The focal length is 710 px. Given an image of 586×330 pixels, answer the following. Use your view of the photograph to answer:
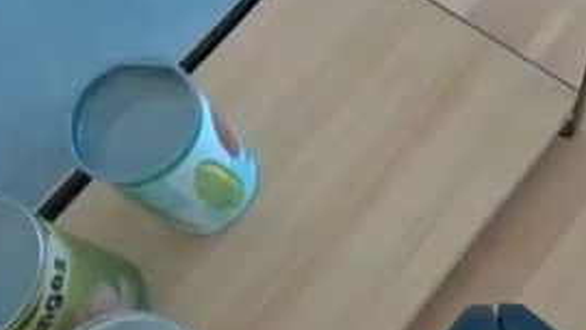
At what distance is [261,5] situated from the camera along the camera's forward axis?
0.46m

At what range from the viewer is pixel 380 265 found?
0.37m

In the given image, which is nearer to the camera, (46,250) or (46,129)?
(46,250)

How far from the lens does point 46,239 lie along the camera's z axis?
32.1 centimetres

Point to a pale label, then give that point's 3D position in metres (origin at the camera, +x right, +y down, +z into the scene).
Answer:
[161, 144], at (-0.058, -0.009, 0.339)

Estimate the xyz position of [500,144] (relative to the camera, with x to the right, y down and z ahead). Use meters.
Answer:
(0.115, -0.012, 0.381)

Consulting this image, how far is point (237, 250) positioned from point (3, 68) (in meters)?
1.43

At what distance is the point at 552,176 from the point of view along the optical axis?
1.347 ft

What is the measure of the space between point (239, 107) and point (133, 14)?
4.231ft

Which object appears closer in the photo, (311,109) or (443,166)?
(443,166)

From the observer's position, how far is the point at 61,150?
60.97 inches

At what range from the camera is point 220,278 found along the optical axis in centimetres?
39.2

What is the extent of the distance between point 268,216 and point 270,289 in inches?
1.65

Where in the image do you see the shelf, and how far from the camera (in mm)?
(441, 59), 410 mm

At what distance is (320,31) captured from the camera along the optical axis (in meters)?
0.44

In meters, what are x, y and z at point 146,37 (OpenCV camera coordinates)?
(-0.303, -0.269, 1.611)

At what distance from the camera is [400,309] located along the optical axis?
0.36m

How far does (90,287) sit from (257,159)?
0.390 ft

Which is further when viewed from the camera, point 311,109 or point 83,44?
point 83,44
